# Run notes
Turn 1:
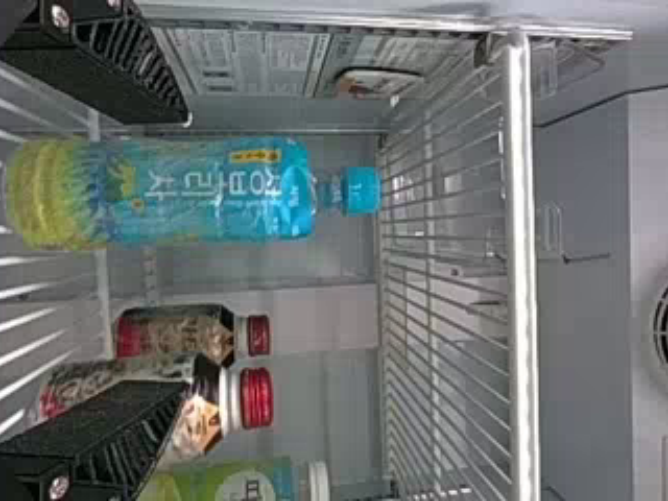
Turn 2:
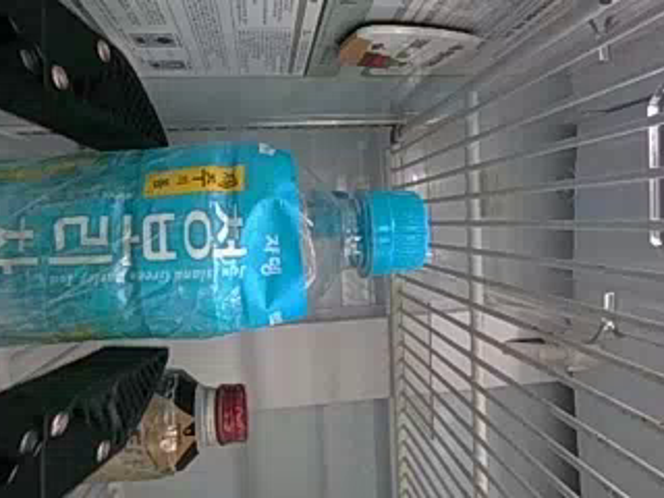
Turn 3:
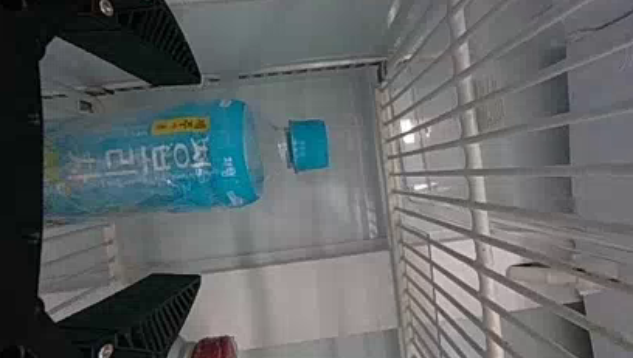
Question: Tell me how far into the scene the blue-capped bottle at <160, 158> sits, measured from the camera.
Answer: The blue-capped bottle at <160, 158> sits about 17.3 cm away.

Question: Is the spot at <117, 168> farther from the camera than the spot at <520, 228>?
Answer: no

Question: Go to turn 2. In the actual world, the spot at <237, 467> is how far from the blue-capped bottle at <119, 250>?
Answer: Somewhere around 40.9 cm.

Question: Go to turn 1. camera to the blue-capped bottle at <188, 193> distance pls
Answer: The blue-capped bottle at <188, 193> sits about 25.2 cm away.

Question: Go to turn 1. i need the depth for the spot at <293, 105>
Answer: Estimated at 44.3 cm.

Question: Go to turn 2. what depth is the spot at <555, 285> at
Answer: Depth: 48.9 cm.

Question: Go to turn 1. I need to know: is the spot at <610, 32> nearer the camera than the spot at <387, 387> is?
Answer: yes

